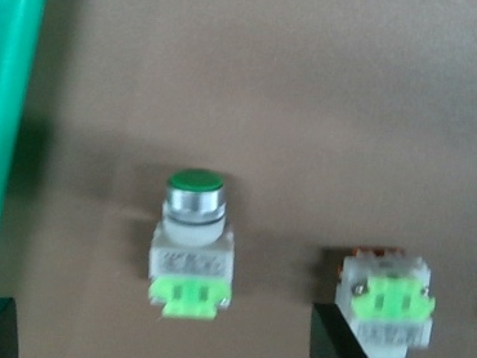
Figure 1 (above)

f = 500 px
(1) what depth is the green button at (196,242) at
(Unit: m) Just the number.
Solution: 0.224
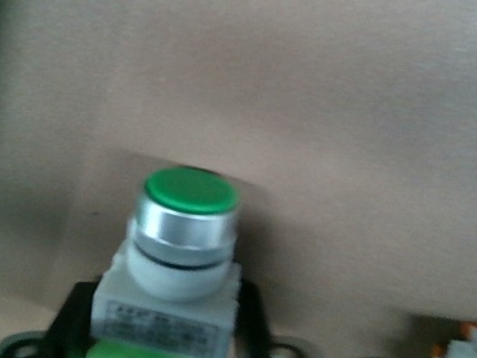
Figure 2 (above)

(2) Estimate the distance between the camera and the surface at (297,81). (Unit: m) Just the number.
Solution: 0.131
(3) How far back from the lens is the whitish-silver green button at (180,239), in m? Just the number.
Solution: 0.124
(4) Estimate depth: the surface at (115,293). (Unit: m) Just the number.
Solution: 0.128
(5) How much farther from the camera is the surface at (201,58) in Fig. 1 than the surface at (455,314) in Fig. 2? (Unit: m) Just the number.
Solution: 0.064
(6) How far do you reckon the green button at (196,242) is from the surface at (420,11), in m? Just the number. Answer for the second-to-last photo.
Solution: 0.140
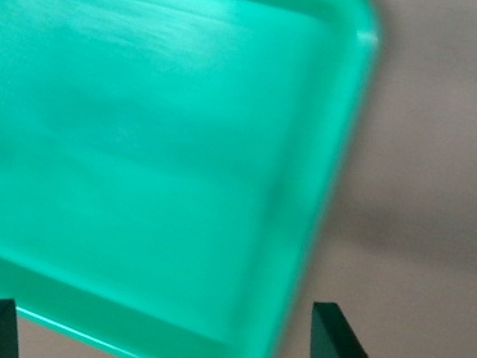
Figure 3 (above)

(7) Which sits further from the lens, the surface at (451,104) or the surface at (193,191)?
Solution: surface at (193,191)
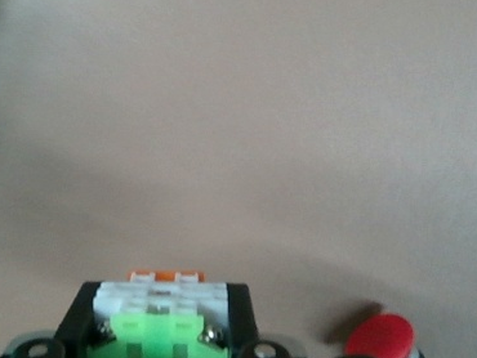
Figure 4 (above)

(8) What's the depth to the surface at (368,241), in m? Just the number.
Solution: 0.277
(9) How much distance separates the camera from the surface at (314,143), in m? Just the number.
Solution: 0.268
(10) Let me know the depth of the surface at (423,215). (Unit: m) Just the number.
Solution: 0.276
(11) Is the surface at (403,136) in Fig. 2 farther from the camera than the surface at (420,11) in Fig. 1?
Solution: No.
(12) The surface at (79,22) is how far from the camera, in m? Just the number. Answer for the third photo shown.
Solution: 0.276
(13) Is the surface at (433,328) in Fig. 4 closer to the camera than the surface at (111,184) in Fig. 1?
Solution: No.
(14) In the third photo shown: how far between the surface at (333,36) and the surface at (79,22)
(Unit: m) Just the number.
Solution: 0.143
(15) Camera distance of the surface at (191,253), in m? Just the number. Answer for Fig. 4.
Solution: 0.276
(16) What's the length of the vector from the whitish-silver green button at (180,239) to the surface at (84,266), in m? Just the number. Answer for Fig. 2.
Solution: 0.050
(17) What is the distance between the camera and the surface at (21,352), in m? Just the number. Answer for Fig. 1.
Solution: 0.270
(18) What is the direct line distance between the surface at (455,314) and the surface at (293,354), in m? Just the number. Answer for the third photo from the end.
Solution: 0.061
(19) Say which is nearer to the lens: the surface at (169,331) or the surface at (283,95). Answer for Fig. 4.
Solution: surface at (169,331)
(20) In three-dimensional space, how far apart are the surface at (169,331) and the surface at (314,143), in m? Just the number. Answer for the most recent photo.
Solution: 0.158
